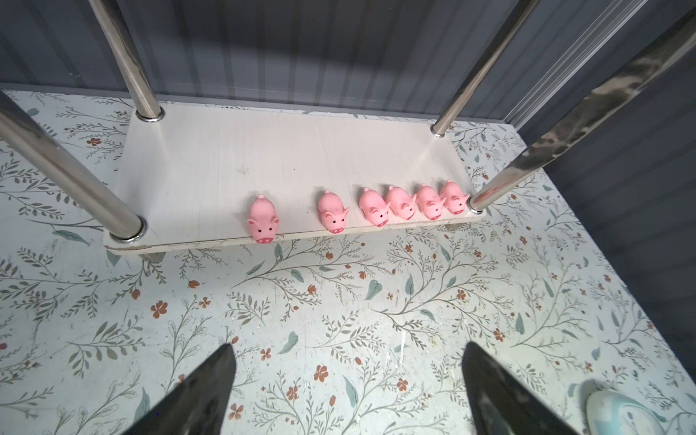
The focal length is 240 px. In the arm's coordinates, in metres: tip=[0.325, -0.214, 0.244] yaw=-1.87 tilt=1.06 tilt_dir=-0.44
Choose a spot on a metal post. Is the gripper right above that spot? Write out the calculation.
Metal post: pixel (533, 157)
Where the gripper would land: (295, 379)
Offset right in the image ~ 0.262 m
Offset up in the image ~ 0.220 m
Image right, in the arm's axes = (cos(yaw), sin(yaw)) = (cos(-1.87), sin(-1.87)) = (-0.295, -0.956)
Image up, in the arm's axes = (-sin(yaw), cos(yaw)) = (0.956, -0.295)
Move = offset right * image right + offset up * image up = 0.262 * (-0.295, -0.956) + 0.220 * (0.956, -0.295) = (0.133, -0.315) m
Goal = tip + move = (0.325, -0.214) + (0.133, -0.315) = (0.458, -0.529) m
Distance to move = sqrt(0.133**2 + (-0.315)**2) = 0.342 m
Lined up (within 0.02 m)? 0.342 >= 0.02, so no
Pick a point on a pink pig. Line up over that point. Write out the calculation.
Pink pig: pixel (262, 219)
Where the gripper would land: (295, 379)
Offset right in the image ~ -0.058 m
Offset up in the image ~ 0.134 m
Image right, in the arm's axes = (cos(yaw), sin(yaw)) = (cos(-1.87), sin(-1.87)) = (-0.295, -0.956)
Image up, in the arm's axes = (-sin(yaw), cos(yaw)) = (0.956, -0.295)
Move = offset right * image right + offset up * image up = -0.058 * (-0.295, -0.956) + 0.134 * (0.956, -0.295) = (0.145, 0.016) m
Goal = tip + move = (0.325, -0.214) + (0.145, 0.016) = (0.470, -0.198) m
Distance to move = sqrt(0.145**2 + 0.016**2) = 0.146 m
Lined up already (within 0.02 m)? 0.146 >= 0.02, so no
